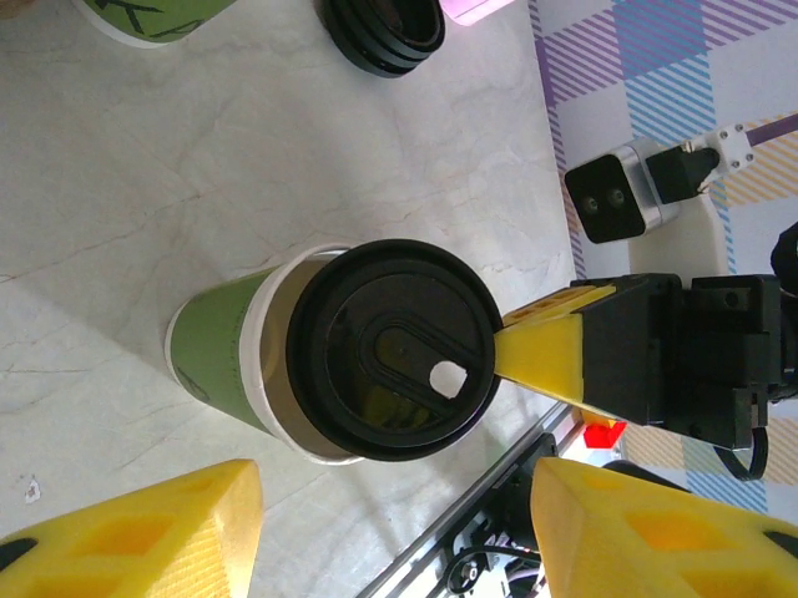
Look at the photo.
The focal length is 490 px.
### how should u move the fingers to reach the green cup near (142, 24) (side, height, depth)
Reply in plain English.
The fingertips will meet the green cup near (142, 24) after a gripper-frame move of 11.7 centimeters to the left, 8.9 centimeters up and 19.4 centimeters forward.

### Estimate depth: the black lid near (394, 308). Reply in plain English.
The estimated depth of the black lid near (394, 308) from the camera is 18.5 centimeters.

